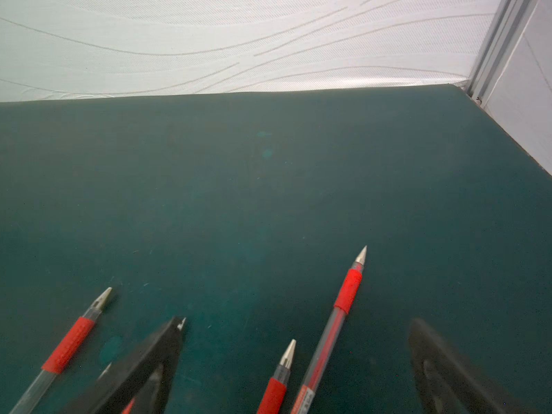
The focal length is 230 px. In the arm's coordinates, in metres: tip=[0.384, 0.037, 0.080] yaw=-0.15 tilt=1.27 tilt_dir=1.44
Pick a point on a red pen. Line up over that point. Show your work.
Red pen: at (274, 395)
Spot straight below the gripper: (295, 376)
Offset right in the picture ≈ -0.013 m
Offset up in the picture ≈ -0.009 m
Picture right, in the arm's axes = (cos(yaw), sin(yaw)) = (cos(-0.15), sin(-0.15)) = (0.989, -0.149)
Picture up, in the arm's axes = (-sin(yaw), cos(yaw)) = (0.149, 0.989)
Move = offset right × picture right + offset up × picture up = -0.013 × (0.989, -0.149) + (-0.009) × (0.149, 0.989) = (-0.014, -0.007) m
New position = tip + move = (0.384, 0.037) + (-0.014, -0.007) = (0.370, 0.030) m
Distance to move = √((-0.014)² + (-0.007)²) = 0.016 m
Already lined up (within 0.02 m)? 0.016 < 0.02, so yes
